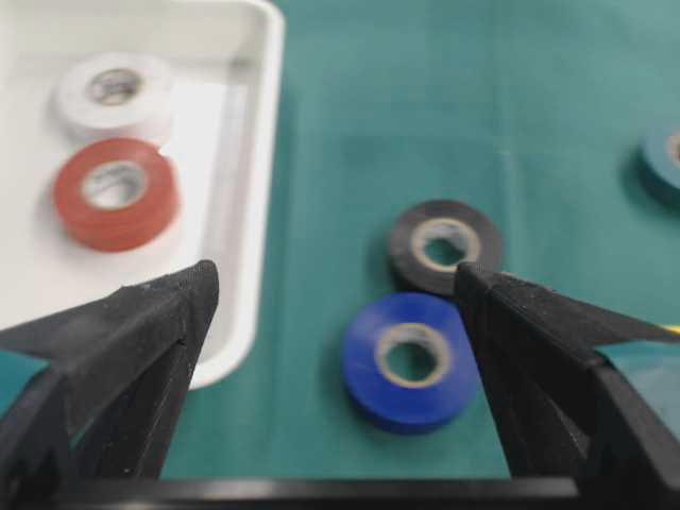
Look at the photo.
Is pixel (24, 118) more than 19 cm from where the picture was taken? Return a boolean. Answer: true
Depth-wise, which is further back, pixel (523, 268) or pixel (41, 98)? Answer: pixel (41, 98)
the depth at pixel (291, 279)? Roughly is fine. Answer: 40 cm
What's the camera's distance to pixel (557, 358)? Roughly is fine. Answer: 11 cm
